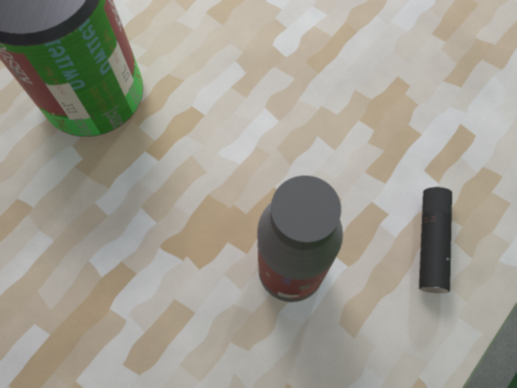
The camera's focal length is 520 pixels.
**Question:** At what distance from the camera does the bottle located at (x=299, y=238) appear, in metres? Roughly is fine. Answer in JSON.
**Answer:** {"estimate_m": 0.21}

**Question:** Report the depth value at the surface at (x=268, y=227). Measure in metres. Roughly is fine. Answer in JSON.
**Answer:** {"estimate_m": 0.24}

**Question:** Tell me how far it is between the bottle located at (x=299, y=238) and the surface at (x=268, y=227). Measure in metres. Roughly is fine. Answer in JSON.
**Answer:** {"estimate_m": 0.03}

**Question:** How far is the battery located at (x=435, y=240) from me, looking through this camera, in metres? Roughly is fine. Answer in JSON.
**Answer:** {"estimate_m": 0.32}

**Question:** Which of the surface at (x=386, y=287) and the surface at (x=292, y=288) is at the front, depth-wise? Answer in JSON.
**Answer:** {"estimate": "surface at (x=292, y=288)"}

